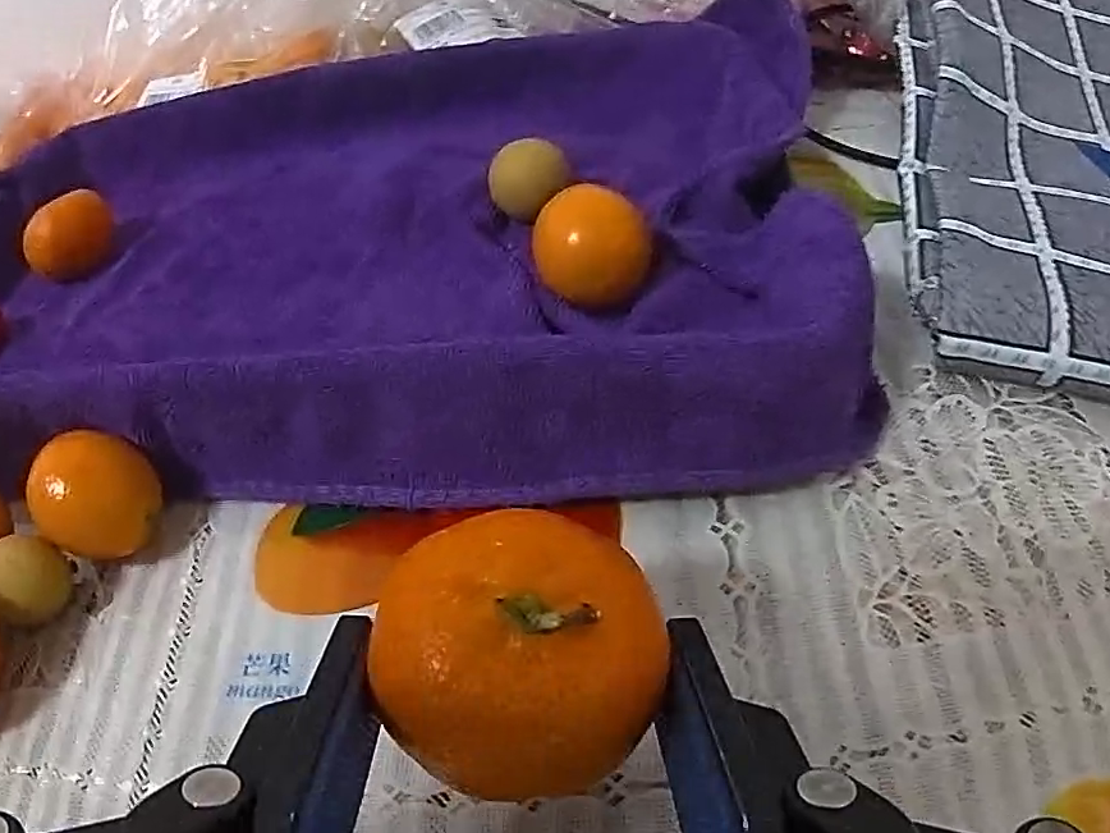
Which of the pale round fruit at pixel (23, 575) or the small orange fruit at pixel (519, 650) would come nearer the other if slid leftward in the camera's view?
the small orange fruit
If the image's left-right axis were kept as is, which side of the pale round fruit at pixel (23, 575) would the small orange fruit at pixel (519, 650) be on: left or right?
right
Comparing closeness to the camera, which of these claims is a mistake: the small orange fruit at pixel (519, 650) is nearer or the pale round fruit at pixel (23, 575) is nearer?
the pale round fruit is nearer
Suppose the small orange fruit at pixel (519, 650) and the pale round fruit at pixel (23, 575) traded spots. Would the small orange fruit at pixel (519, 650) then be nearer the camera than the pale round fruit at pixel (23, 575)?
no
